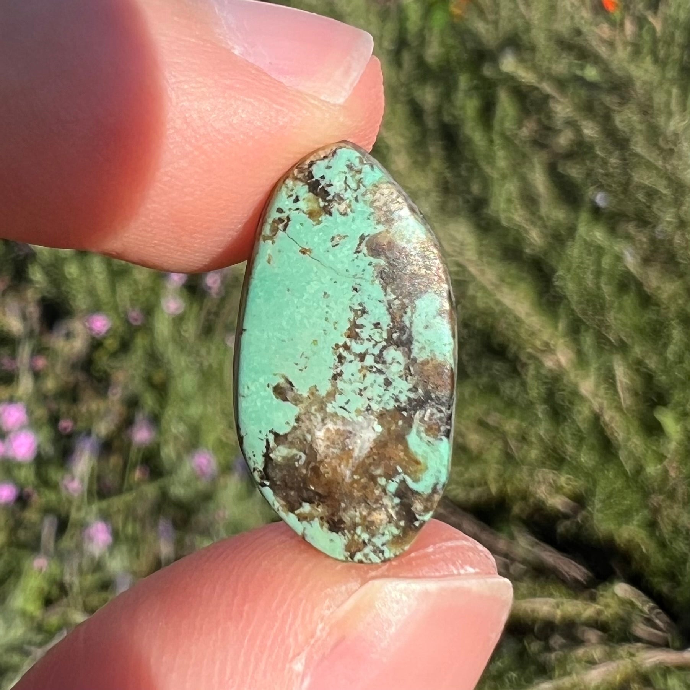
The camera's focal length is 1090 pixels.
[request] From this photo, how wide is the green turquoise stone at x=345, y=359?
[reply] about 14 mm
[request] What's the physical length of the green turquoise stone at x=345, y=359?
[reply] about 26 mm
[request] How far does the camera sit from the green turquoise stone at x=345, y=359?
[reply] about 68 mm
